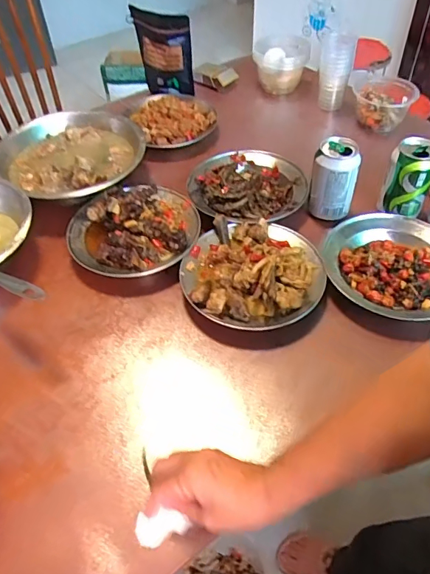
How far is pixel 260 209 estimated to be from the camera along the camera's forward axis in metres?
0.71

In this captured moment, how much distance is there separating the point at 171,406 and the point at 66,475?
0.13 metres

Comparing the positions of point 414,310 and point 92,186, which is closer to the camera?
point 414,310

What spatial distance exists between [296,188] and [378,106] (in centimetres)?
27.8

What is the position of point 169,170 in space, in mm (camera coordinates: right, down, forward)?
(-83, -214, 827)

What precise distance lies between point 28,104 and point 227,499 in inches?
60.76

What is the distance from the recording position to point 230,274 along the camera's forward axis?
0.58 metres

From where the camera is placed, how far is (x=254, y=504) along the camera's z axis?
1.249ft

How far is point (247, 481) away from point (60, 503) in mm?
194

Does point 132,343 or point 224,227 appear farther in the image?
point 224,227

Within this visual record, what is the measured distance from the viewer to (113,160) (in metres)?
0.77

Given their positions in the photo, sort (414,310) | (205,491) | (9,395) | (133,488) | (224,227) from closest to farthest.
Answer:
(205,491) < (133,488) < (9,395) < (414,310) < (224,227)

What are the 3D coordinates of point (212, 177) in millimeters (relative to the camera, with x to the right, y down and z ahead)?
(-5, -181, 747)

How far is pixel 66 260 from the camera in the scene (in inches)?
26.39

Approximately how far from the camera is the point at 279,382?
0.53 m

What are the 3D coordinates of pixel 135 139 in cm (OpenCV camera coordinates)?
(-14.4, -26.7, 81.7)

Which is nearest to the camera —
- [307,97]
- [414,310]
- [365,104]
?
[414,310]

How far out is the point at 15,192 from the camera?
679mm

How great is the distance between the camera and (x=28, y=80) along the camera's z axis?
1.49m

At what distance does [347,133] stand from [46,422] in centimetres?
74.1

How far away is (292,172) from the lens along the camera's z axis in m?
0.76

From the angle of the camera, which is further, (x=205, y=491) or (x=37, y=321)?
(x=37, y=321)

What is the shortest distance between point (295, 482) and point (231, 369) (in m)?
0.18
